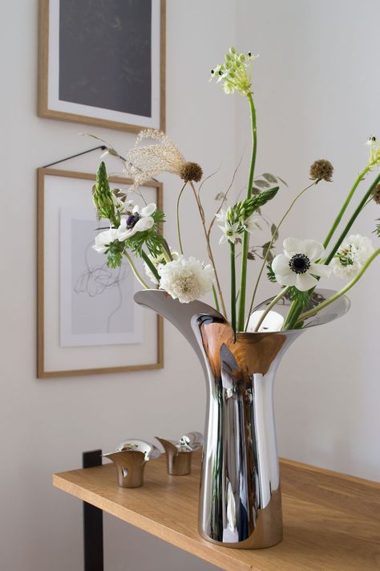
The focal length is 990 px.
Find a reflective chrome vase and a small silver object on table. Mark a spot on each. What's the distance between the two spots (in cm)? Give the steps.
Reflective chrome vase: at (238, 418), depth ≈ 125.0 cm
Small silver object on table: at (132, 461), depth ≈ 150.3 cm
Gap in the image plane ≈ 17.9 cm
Depth gap = 150.3 - 125.0 = 25.3 cm
Total distance = √(gap in the image plane² + depth gap²) = √(17.9² + 25.3²) = 31.0 cm
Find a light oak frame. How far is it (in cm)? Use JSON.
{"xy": [40, 280], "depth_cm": 183.0}
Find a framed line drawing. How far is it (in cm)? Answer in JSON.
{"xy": [86, 287], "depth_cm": 189.9}
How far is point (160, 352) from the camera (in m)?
2.008
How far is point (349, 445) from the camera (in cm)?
182.1
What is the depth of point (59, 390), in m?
1.862
